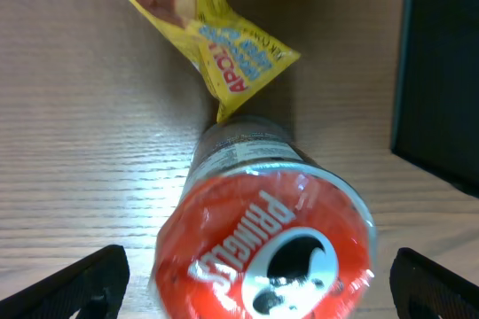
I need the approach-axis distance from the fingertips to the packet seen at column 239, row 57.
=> ~74 mm
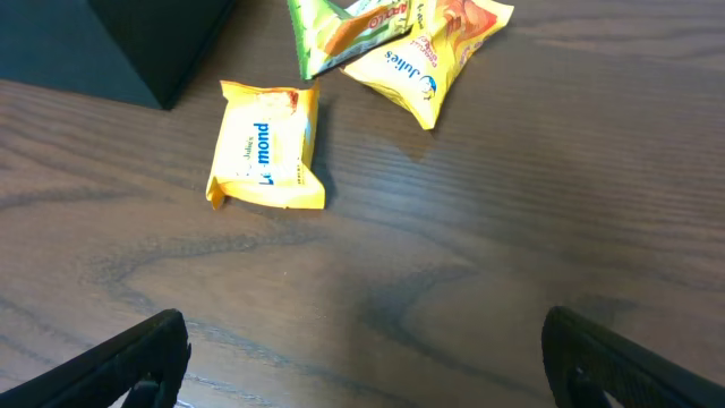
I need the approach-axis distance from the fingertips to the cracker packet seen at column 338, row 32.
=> ~179 mm
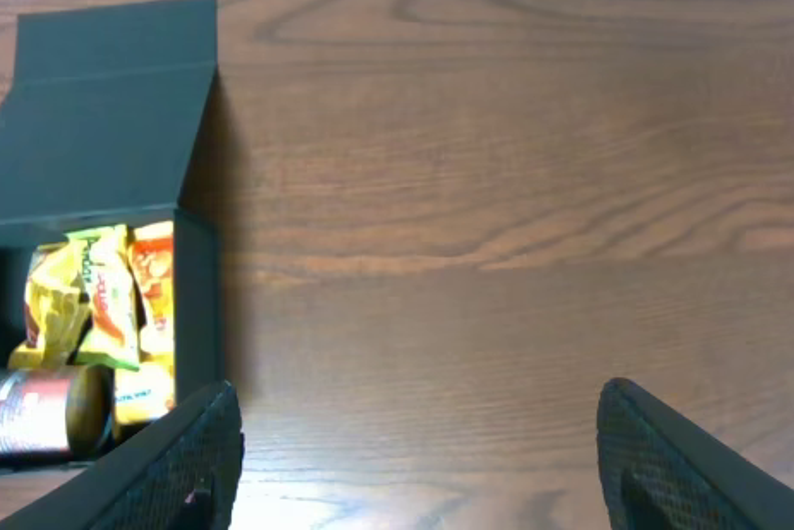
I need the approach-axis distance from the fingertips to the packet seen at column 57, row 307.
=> ~293 mm
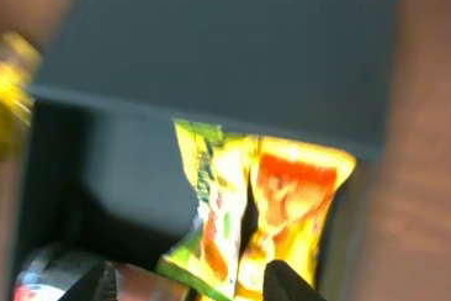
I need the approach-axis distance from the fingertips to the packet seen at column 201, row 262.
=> ~133 mm
